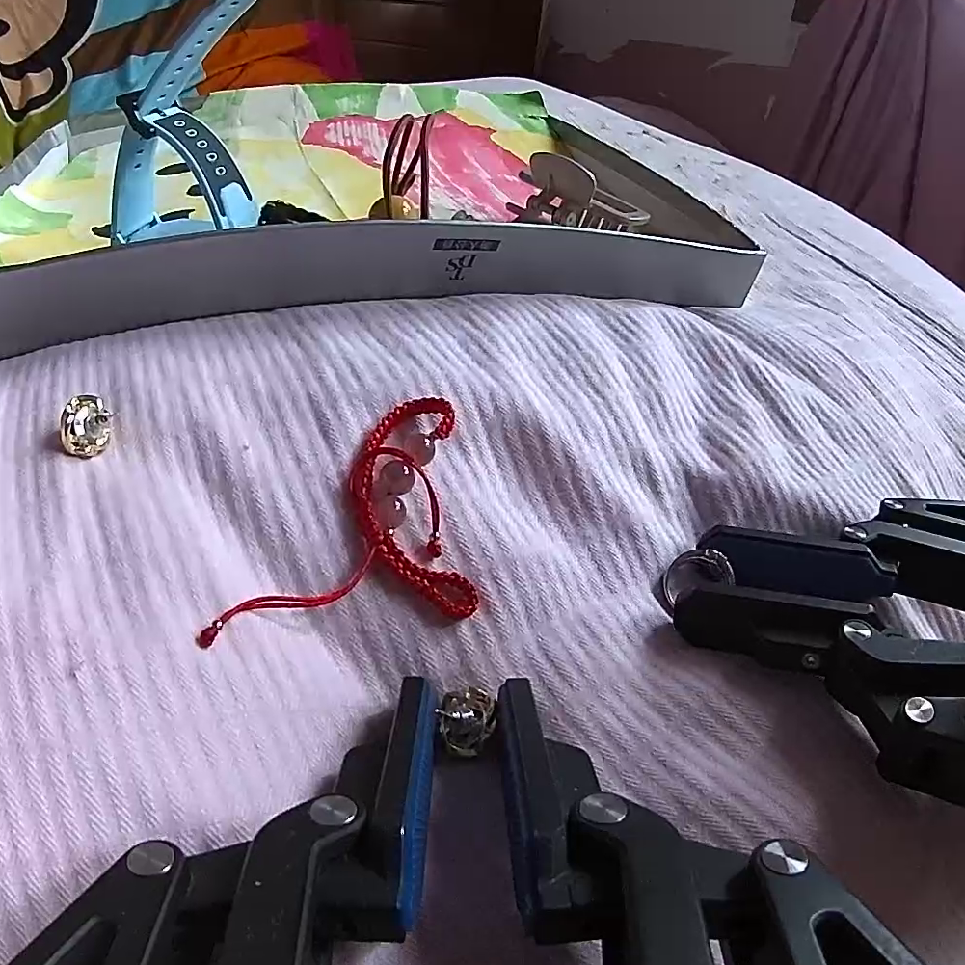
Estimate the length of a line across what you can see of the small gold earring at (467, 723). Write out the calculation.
Physical size ≈ 1.3 cm
Endpoints: (467, 687), (467, 757)
Apparent size = 757 − 687 = 70 px
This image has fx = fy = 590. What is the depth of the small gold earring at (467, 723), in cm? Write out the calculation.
Distance from the camera = focal length × physical size ÷ apparent size = 590 × 1.3 ÷ 70 = 11.0 cm
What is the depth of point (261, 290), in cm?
16.6
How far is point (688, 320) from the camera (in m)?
0.210
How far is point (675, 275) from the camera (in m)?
0.220
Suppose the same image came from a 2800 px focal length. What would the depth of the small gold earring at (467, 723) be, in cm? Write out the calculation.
Distance from the camera = focal length × physical size ÷ apparent size = 2800 × 1.3 ÷ 70 = 52.0 cm
